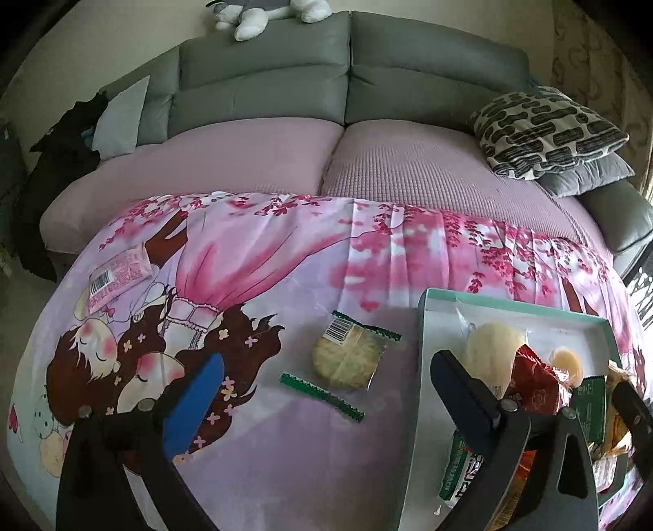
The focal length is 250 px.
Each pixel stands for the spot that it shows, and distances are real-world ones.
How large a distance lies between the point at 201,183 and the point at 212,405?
16.23 inches

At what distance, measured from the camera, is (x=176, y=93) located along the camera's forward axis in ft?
2.419

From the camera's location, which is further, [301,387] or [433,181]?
[433,181]

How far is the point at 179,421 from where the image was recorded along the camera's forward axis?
6.4 cm

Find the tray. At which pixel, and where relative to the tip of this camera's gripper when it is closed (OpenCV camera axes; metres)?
(506, 304), offset (0.172, -0.012, 0.062)

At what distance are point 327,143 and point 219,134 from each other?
33.9cm

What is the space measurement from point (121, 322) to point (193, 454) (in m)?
0.165

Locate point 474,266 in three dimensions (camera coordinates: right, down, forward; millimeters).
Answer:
(170, -16, 250)

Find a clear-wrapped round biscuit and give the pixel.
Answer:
(347, 358)

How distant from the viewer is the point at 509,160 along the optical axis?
1.248 ft

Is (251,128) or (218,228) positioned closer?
(218,228)

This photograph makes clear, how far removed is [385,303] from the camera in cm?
22.5

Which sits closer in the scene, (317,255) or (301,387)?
(301,387)

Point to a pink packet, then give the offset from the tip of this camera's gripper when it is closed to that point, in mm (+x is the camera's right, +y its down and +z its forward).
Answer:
[118,280], offset (-231, -35, 79)

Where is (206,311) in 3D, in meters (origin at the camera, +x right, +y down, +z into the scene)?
(-0.115, 0.029, 0.223)

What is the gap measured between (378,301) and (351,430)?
0.117m

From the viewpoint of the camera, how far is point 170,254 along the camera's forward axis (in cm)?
26.3

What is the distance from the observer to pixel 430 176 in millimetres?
391

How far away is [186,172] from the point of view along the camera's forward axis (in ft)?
1.510

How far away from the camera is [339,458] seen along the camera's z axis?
143 millimetres
